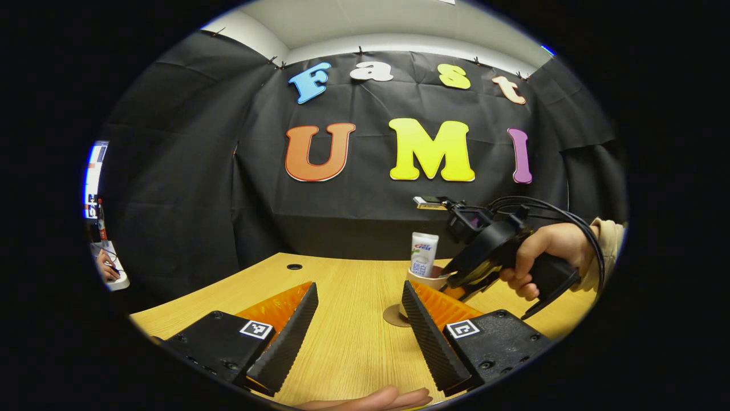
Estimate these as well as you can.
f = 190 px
viewer distance to the wooden desk at (x=342, y=285):
17.2 inches
viewer distance to the round brown coaster at (x=392, y=315):
11.6 inches
the point at (x=230, y=281) z-depth:
13.9 inches
the point at (x=450, y=107) distance from viewpoint:
25.2 inches
deeper of the point at (x=302, y=224) and the point at (x=358, y=305):
The point at (x=302, y=224)
nearest pick (the point at (x=455, y=184), the point at (x=360, y=315)):
The point at (x=360, y=315)
